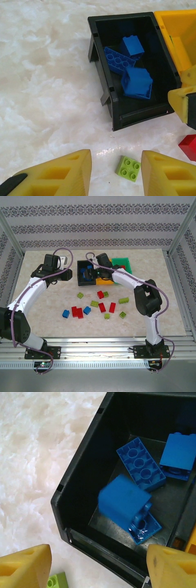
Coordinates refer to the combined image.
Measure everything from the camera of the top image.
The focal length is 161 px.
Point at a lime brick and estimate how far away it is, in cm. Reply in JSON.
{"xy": [129, 168], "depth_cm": 25.9}
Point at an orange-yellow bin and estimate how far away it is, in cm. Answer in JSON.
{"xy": [192, 37], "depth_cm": 35.1}
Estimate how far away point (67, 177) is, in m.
0.061
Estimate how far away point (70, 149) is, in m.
0.266
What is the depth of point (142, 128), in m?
0.305
